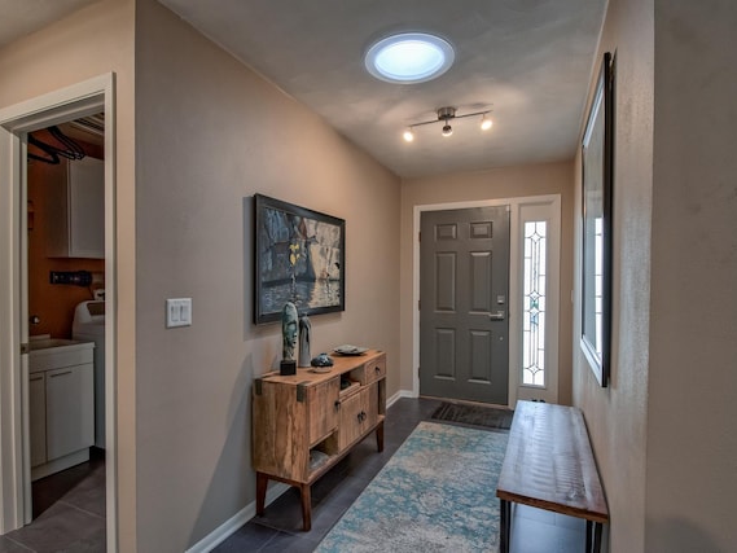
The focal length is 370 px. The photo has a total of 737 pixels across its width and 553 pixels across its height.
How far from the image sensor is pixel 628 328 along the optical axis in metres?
0.99

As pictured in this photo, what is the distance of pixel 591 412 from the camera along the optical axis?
1.85m

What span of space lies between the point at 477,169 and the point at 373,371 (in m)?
2.34

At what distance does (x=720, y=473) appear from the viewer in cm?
74

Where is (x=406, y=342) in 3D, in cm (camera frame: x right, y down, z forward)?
(42, 73, 408)

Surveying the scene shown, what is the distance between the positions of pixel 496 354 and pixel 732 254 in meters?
3.14

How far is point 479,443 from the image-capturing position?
2.87 meters

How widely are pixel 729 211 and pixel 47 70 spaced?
98.3 inches

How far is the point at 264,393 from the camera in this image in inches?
78.2

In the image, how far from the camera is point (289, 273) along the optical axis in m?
2.29

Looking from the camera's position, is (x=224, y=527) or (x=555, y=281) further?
(x=555, y=281)

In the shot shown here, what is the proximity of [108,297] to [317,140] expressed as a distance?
165 cm

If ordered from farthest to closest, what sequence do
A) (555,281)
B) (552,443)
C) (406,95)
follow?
(555,281), (406,95), (552,443)

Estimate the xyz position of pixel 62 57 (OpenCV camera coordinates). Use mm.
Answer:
(-1322, -947, 1647)

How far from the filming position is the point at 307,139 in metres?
2.49

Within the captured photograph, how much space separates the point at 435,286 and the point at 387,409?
136 centimetres

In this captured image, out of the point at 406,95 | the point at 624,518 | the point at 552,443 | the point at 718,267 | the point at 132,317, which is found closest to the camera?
the point at 718,267

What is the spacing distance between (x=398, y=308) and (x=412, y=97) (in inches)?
91.3

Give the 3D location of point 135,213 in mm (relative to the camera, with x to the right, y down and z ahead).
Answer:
(-898, -244, 1458)

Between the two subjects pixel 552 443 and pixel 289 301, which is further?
pixel 289 301

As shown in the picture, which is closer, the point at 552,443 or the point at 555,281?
the point at 552,443

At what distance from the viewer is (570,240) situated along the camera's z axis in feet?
11.2

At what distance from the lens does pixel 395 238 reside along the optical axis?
13.1 feet
